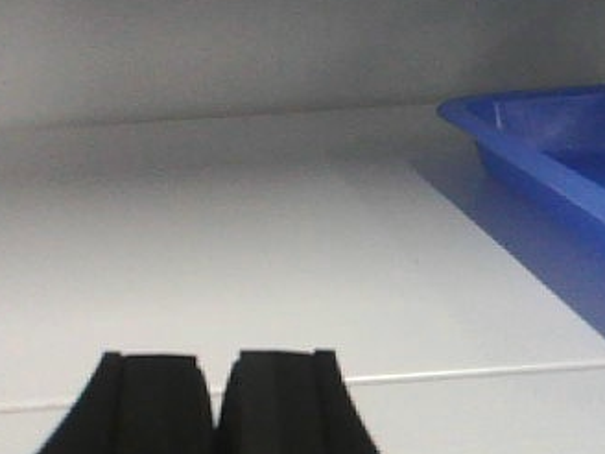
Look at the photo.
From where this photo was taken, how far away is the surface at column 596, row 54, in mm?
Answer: 602 mm
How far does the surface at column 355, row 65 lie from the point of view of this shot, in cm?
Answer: 58 cm
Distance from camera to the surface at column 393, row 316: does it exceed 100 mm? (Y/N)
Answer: Y
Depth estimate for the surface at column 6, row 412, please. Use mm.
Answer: 233 mm
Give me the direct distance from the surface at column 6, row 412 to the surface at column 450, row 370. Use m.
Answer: 0.12 m
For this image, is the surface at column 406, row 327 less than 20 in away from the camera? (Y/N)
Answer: Y
